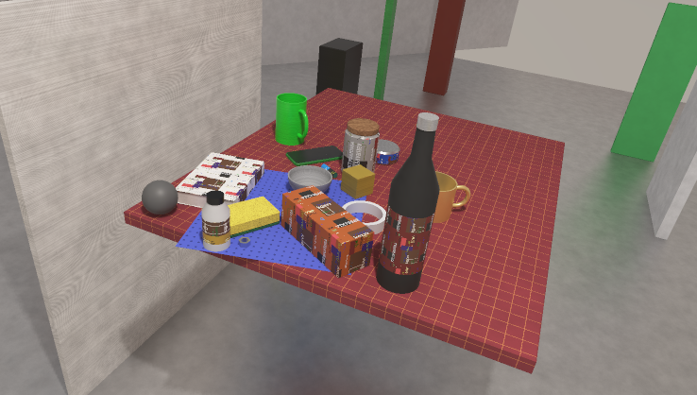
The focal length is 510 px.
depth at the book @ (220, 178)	3.5 feet.
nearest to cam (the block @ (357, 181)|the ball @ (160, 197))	The ball.
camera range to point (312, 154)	4.2 feet.
